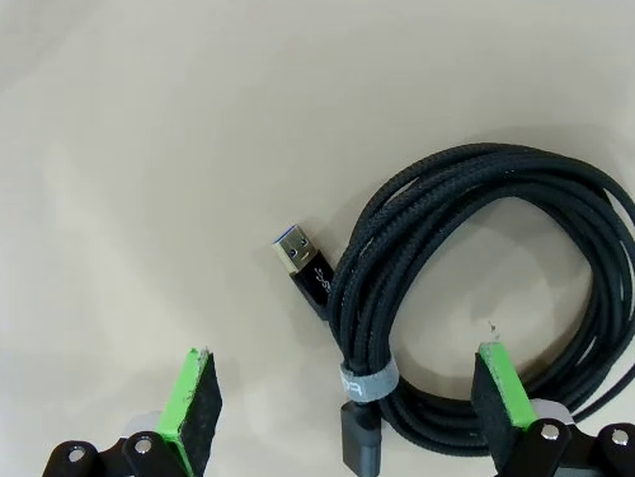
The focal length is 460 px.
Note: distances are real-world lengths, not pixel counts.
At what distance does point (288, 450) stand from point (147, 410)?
6.3 centimetres

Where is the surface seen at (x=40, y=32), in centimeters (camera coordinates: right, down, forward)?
(-10.6, -7.7, 14.0)

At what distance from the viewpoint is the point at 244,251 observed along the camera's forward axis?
16.2 centimetres

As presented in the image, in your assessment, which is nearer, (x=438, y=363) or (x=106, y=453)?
(x=106, y=453)

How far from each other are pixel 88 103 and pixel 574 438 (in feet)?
0.600

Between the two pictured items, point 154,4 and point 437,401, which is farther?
point 437,401

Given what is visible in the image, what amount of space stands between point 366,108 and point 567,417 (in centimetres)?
11.2

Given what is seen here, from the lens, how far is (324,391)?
177 millimetres

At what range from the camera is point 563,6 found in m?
0.136

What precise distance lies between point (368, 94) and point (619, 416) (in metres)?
0.194

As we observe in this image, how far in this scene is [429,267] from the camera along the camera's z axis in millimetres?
162

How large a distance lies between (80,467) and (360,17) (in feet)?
0.494

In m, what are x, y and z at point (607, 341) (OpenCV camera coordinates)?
(0.114, 0.041, 0.154)

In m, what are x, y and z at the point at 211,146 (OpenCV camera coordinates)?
(-0.036, -0.031, 0.152)

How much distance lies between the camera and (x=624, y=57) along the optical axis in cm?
14.0

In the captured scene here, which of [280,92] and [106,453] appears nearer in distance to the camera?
[106,453]

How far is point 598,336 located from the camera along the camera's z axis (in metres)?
0.158

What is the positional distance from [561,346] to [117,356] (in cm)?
18.5

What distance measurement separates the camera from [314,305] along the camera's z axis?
15.6cm

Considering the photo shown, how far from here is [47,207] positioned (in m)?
0.158

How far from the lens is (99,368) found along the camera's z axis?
0.176m
